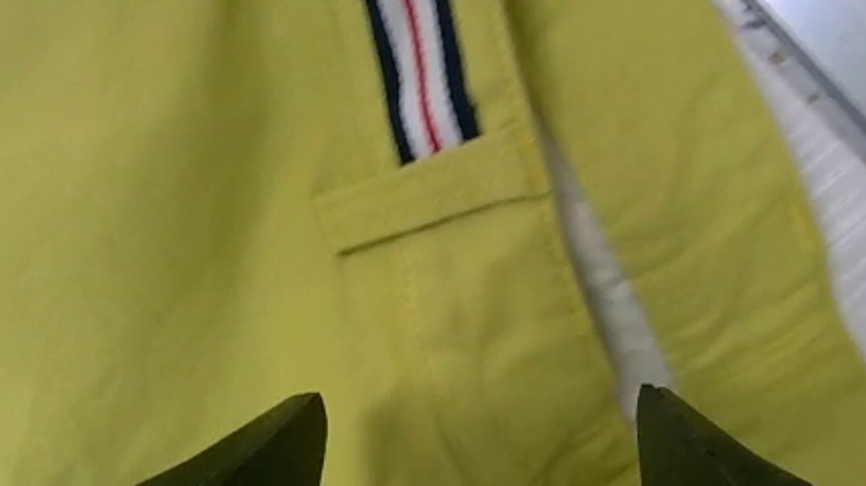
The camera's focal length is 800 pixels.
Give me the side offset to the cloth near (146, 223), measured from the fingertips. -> It's 0.080 metres to the left.
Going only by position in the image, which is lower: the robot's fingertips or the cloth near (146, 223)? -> In the image, the robot's fingertips appear lower than the cloth near (146, 223).
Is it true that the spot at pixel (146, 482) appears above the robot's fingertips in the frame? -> Nope.
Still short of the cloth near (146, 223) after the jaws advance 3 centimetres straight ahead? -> yep
